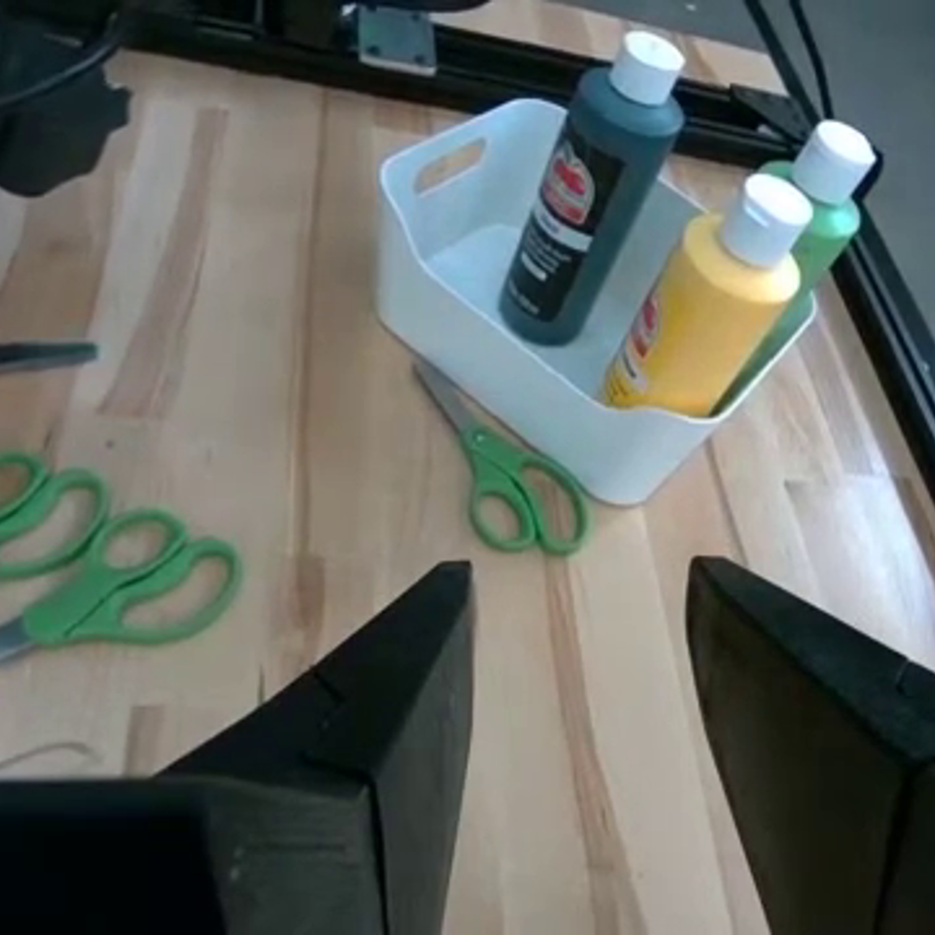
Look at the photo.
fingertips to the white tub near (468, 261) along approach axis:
39.7 centimetres.
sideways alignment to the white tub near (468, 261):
3.7 centimetres to the left.
